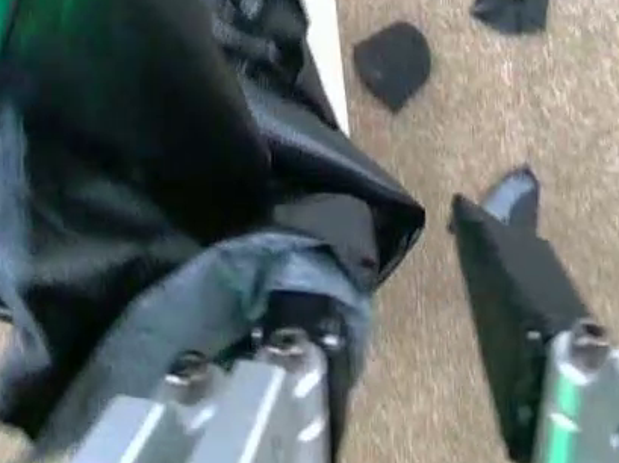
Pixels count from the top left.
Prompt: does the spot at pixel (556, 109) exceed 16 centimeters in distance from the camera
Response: Yes.

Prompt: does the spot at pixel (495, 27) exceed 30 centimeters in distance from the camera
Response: Yes.

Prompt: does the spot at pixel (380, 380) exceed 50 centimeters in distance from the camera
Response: No.

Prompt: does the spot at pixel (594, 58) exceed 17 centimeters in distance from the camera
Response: Yes.

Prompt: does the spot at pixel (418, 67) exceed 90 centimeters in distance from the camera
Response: No.

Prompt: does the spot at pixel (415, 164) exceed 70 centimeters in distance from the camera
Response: No.

